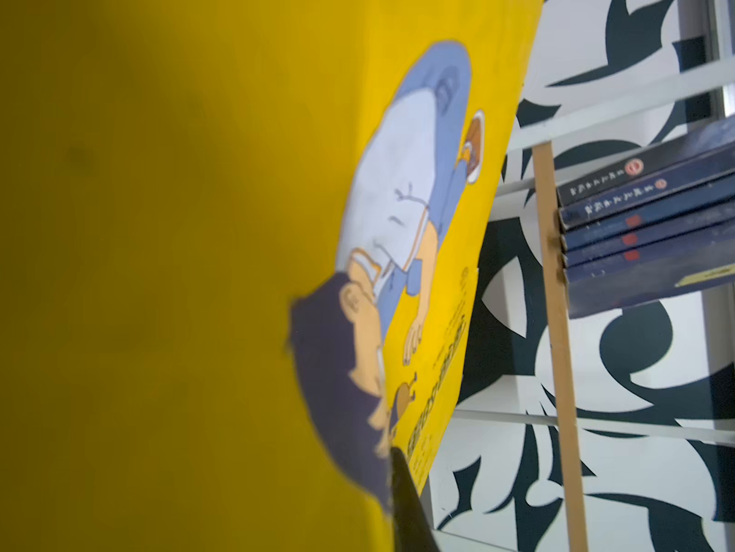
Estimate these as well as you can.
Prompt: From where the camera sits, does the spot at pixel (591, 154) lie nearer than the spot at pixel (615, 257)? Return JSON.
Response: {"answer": false}

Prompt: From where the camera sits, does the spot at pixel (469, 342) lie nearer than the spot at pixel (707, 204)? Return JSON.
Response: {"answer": false}

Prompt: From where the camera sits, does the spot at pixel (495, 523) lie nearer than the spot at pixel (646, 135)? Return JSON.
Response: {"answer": false}

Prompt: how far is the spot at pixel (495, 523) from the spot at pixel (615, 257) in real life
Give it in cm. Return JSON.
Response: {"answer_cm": 53.2}

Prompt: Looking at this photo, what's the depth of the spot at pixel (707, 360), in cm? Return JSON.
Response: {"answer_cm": 37.5}

